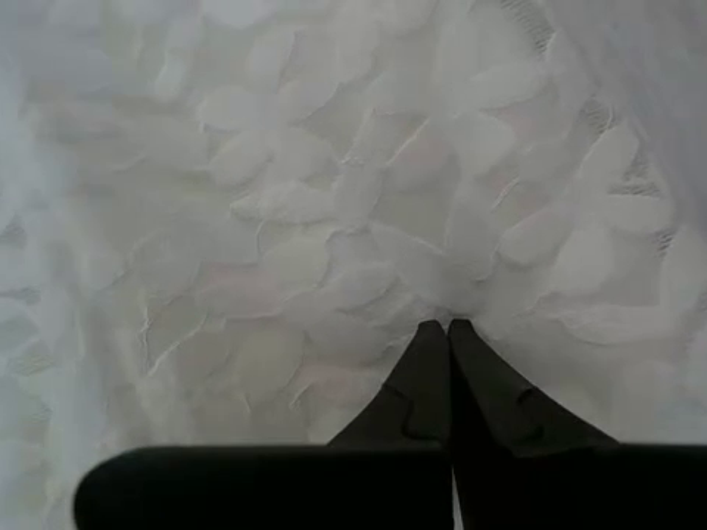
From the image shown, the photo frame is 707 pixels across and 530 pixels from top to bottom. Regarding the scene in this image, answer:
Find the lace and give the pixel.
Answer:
(367, 296)

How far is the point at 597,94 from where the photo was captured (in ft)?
0.31

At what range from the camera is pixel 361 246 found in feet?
0.34

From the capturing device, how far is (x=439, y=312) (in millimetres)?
102

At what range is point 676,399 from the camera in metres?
0.09

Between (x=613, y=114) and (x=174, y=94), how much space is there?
0.308ft

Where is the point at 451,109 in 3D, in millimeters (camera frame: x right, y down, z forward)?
(21, -33, 99)

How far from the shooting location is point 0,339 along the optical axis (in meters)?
0.11

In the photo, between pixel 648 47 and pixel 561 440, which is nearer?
pixel 561 440

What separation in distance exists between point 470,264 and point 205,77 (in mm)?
70

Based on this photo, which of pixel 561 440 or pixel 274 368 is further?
pixel 274 368

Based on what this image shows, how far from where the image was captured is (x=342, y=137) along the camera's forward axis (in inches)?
4.03

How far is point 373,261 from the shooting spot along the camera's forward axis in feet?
0.34

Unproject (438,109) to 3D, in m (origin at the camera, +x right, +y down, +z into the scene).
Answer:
(0.018, -0.033, 0.099)

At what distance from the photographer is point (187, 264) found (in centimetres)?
10.9

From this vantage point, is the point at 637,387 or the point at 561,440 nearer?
the point at 561,440

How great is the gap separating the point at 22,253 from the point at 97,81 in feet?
0.14

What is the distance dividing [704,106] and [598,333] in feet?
0.17
